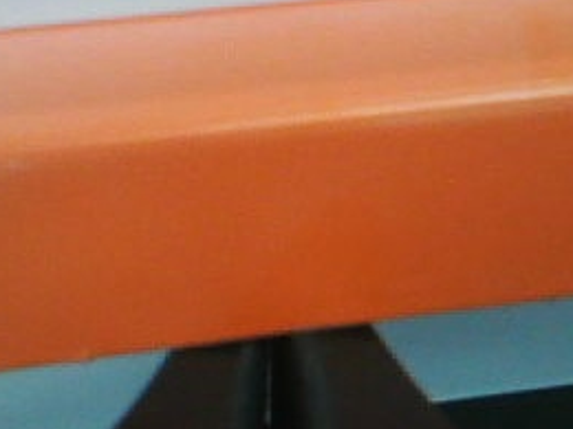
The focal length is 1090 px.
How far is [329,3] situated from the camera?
4.57 inches

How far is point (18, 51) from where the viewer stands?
0.358 ft

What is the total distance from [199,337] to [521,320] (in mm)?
101

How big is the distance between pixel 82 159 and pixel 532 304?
112mm

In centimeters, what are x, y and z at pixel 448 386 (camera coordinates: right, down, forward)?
(2.7, 2.9, 19.2)

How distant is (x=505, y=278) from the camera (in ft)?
0.324

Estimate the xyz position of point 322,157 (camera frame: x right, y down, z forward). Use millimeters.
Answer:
(3, -5, 91)

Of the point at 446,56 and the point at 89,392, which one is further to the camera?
the point at 89,392

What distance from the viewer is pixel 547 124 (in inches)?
3.65

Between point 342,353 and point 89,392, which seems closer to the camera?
point 342,353

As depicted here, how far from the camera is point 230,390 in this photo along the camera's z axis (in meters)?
0.089

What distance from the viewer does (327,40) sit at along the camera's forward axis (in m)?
0.106

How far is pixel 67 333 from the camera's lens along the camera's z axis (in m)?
0.095

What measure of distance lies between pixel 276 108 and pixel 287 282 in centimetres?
1.5

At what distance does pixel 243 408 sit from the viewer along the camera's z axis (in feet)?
0.288

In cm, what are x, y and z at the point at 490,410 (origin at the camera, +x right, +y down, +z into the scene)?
(3.6, 3.4, 20.1)

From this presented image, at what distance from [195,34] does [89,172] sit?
2.7 centimetres

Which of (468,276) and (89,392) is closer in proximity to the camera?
(468,276)

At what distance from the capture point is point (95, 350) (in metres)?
0.097

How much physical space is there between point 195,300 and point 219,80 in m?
0.020
